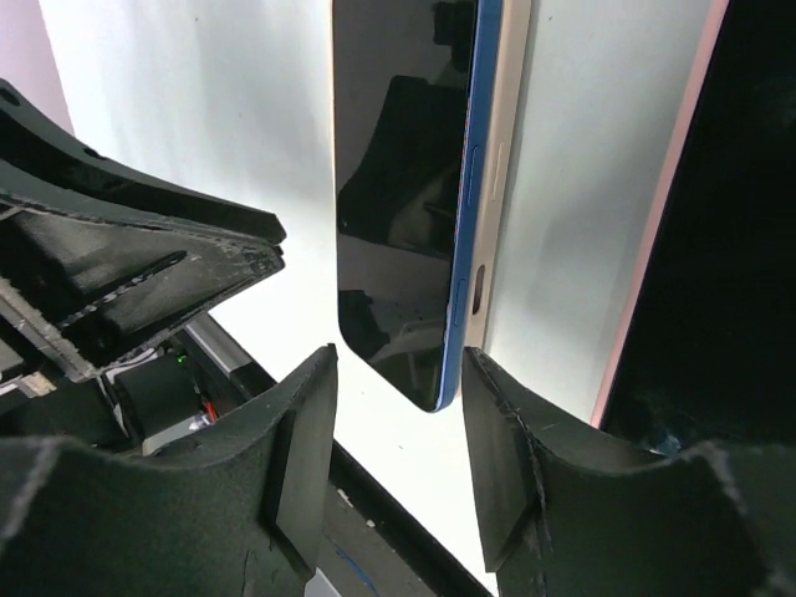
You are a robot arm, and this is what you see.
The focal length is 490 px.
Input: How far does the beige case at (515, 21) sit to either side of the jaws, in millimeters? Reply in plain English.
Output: The left-right offset of the beige case at (515, 21) with respect to the end effector is 31 millimeters right.
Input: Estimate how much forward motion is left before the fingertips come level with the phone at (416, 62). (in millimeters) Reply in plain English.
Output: Measured along the approach axis, the fingertips are short of the phone at (416, 62) by 63 millimeters.
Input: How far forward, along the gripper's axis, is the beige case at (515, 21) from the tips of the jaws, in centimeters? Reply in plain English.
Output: The approach-axis offset between the TCP and the beige case at (515, 21) is 5.6 centimeters.
